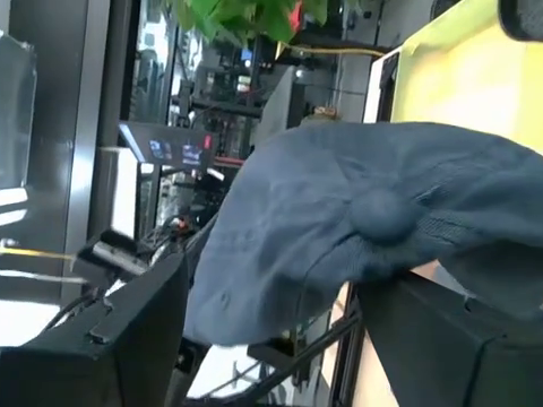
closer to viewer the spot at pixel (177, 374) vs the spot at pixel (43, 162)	the spot at pixel (177, 374)
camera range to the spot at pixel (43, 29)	3.3 m
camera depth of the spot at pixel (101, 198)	3.5 m
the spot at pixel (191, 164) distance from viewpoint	1.5 m
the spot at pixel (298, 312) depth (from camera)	0.1 m
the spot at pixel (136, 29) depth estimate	3.6 m
